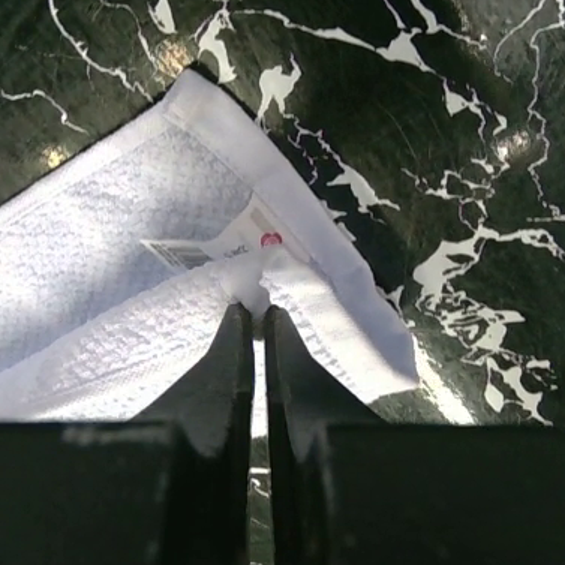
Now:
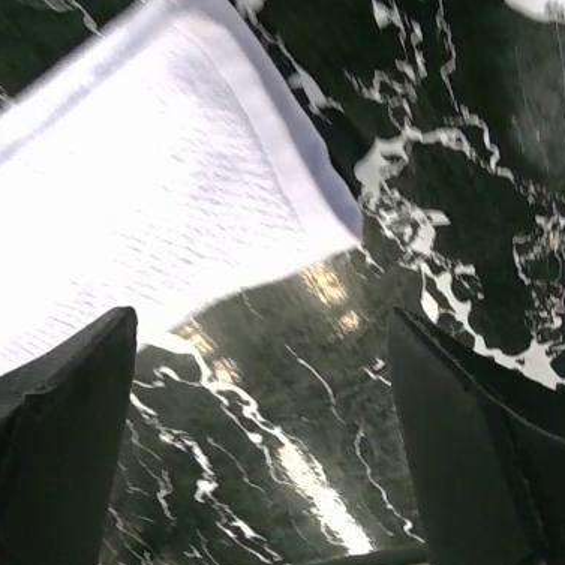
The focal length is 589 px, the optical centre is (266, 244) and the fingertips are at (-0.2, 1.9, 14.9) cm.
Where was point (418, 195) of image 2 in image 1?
[489, 294]
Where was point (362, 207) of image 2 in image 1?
[420, 311]
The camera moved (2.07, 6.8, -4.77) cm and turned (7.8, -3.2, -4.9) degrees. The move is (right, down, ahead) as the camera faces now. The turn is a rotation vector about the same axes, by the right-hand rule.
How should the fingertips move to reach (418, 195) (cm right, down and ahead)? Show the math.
In image 1: (489, 294)
Lens distortion: small
Without the rotation = (489, 294) rotated by (-7.8, 3.2, 4.9) degrees = (524, 400)
Parallax in y = 400 − 195 = 205 px
Pixels from centre = 400 − 244 = 156 px
Depth = (focal length × move down − pixels from centre × move ahead) ÷ parallax = (589 × 6.8 − 156 × (-4.77)) ÷ 205 = (4005.2 − (-744.12)) ÷ 205 = 4749.32 ÷ 205 = 23.2 cm
Right of the camera = (x − centre x) × depth ÷ focal length = (418 − 266) × 23.2 ÷ 589 = 6.0 cm
Down from the camera = (y − centre y) × depth ÷ focal length = (195 − 244) × 23.2 ÷ 589 = -1.9 cm
From the fingertips = (right, down, depth) − fingertips = (6.0, -1.9, 23.2) − (-0.2, 1.9, 14.9) = (6.2, -3.8, 8.3) cm
Between the fingers? no
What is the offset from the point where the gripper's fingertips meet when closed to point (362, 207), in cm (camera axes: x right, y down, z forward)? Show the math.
In image 1: (420, 311)
Lens distortion: small
Without the rotation = (420, 311) rotated by (-7.8, 3.2, 4.9) degrees = (450, 411)
Parallax in y = 411 − 207 = 204 px
Pixels from centre = 411 − 244 = 167 px
Depth = (focal length × move down − pixels from centre × move ahead) ÷ parallax = (589 × 6.8 − 167 × (-4.77)) ÷ 204 = (4005.2 − (-796.59)) ÷ 204 = 4801.79 ÷ 204 = 23.5 cm
Right of the camera = (x − centre x) × depth ÷ focal length = (362 − 266) × 23.5 ÷ 589 = 3.8 cm
Down from the camera = (y − centre y) × depth ÷ focal length = (207 − 244) × 23.5 ÷ 589 = -1.5 cm
From the fingertips = (right, down, depth) − fingertips = (3.8, -1.5, 23.5) − (-0.2, 1.9, 14.9) = (4.0, -3.4, 8.6) cm
Between the fingers? no
